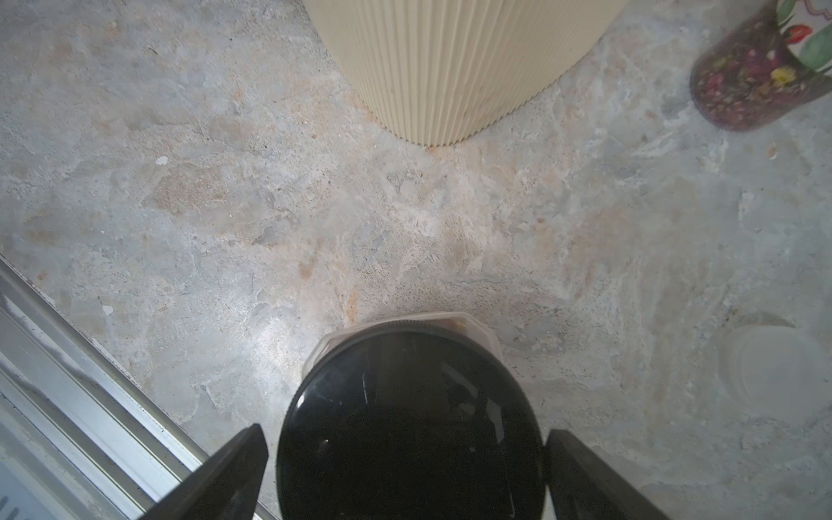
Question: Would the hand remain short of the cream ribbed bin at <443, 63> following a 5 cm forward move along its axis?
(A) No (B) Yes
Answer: B

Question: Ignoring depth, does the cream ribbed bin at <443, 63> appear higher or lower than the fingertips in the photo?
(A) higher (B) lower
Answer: A

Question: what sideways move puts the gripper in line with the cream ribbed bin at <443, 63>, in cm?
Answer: 1.8 cm right

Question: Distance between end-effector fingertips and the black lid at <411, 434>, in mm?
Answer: 5 mm

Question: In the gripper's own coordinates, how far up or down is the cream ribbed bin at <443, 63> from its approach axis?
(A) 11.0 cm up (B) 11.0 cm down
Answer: A

